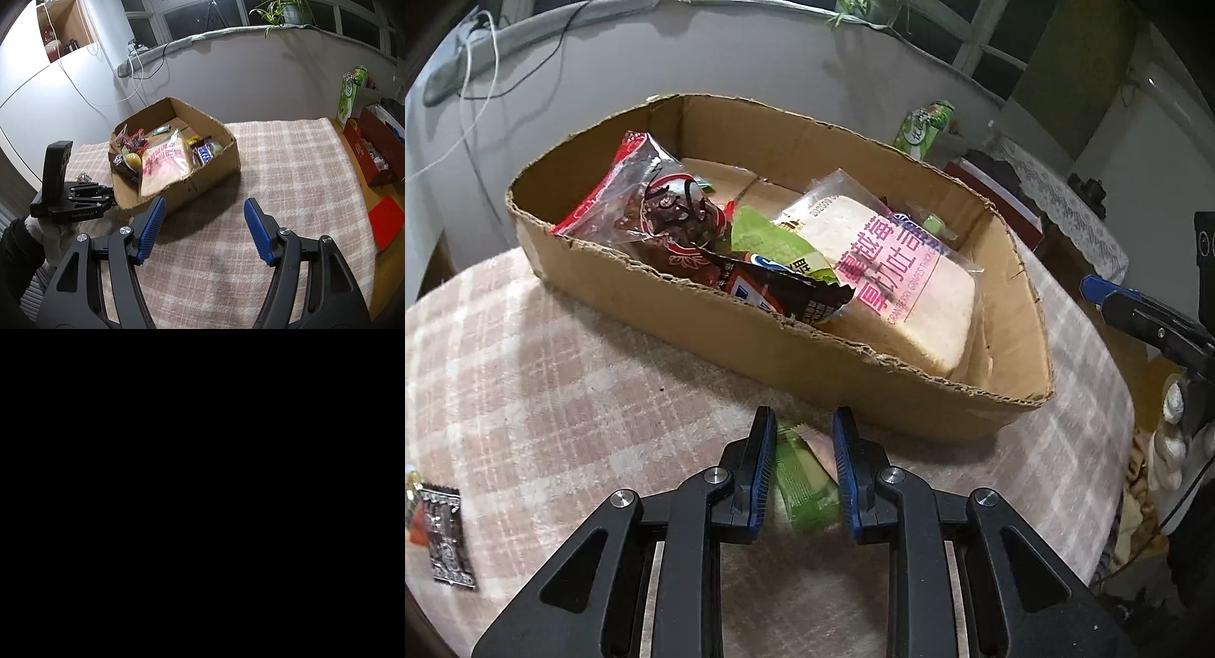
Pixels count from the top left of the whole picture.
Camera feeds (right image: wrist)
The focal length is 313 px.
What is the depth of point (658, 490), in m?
0.10
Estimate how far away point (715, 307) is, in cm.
7.9
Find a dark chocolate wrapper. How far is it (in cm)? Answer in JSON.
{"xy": [780, 295], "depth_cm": 7.9}
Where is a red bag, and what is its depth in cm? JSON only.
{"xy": [648, 202], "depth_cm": 8.3}
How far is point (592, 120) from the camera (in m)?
0.33
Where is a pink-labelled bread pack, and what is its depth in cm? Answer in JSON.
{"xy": [891, 284], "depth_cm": 13.1}
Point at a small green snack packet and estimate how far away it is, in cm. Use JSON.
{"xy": [808, 486], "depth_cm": 11.0}
